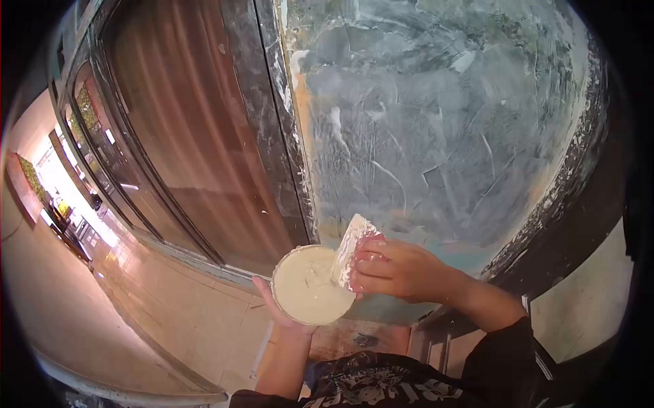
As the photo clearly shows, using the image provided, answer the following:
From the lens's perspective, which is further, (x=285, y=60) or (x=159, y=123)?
(x=159, y=123)

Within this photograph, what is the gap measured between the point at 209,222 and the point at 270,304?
1.037 metres

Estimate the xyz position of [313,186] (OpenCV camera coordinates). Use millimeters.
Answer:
(-13, -47, 476)

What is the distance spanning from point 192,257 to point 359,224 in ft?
4.793

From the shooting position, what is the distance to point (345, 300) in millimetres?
333

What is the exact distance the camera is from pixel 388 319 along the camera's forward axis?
1255 mm

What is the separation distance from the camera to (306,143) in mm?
389

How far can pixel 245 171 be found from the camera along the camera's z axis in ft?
2.966

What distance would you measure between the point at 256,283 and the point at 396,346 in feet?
4.173

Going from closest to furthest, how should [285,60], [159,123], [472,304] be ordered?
[472,304], [285,60], [159,123]

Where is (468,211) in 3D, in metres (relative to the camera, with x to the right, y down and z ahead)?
(0.342, 0.008, 0.390)

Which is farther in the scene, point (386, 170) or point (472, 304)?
point (386, 170)

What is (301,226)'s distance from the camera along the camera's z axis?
0.624m

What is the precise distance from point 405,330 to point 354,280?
127.1 cm

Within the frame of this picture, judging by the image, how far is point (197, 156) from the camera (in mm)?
844

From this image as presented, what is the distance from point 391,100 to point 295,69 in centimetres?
16.1

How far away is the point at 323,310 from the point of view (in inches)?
12.80

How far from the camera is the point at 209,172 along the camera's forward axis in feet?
2.987

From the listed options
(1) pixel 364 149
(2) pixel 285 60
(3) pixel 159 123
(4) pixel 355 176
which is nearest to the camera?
(2) pixel 285 60

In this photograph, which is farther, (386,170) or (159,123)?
(159,123)

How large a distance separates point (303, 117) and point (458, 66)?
27.8 centimetres

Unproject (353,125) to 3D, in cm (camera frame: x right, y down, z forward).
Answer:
(5.8, -14.2, 33.8)

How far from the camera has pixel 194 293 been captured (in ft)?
4.963
